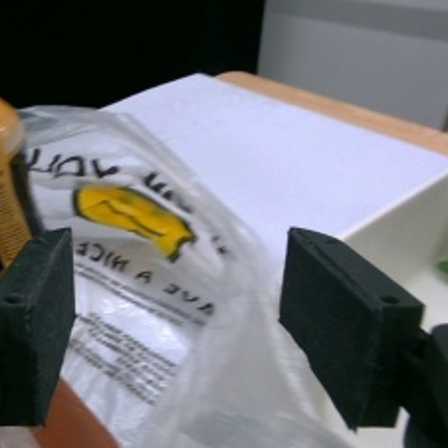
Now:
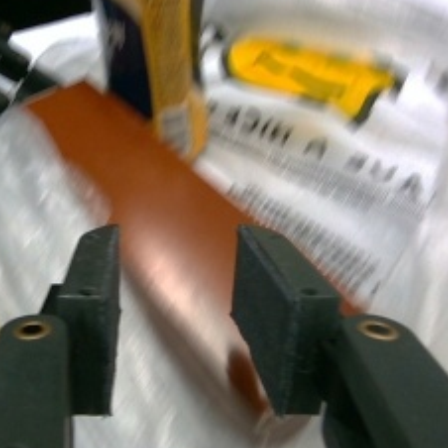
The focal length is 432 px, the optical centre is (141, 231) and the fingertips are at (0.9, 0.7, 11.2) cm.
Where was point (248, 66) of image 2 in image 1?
[93, 209]
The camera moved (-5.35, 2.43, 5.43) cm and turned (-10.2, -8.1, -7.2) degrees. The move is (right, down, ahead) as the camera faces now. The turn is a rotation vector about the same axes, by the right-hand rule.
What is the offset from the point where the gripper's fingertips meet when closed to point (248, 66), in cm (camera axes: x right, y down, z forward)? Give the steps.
In image 1: (93, 209)
Lens distortion: small
Corrected for the turn = (93, 209) rotated by (10.2, 8.1, 7.2) degrees = (162, 129)
Disparity in x = 162 − 248 = -86 px
Pixels from centre = 162 − 141 = 21 px
Depth = (focal length × move right − pixels from centre × move ahead) / disparity = (432 × (-5.35) − 21 × 5.43) / (-86) = (-2311.2 − 114.03) / (-86) = -2425.23 / (-86) = 28.2 cm
Right of the camera = (x − centre x) × depth / focal length = (248 − 141) × 28.2 / 432 = 7.0 cm
Down from the camera = (y − centre y) × depth / focal length = (66 − 231) × 28.2 / 432 = -10.8 cm
Offset = (right, down, depth) − fingertips = (7.0, -10.8, 28.2) − (0.9, 0.7, 11.2) = (6.1, -11.5, 17.0) cm
Between the fingers? no
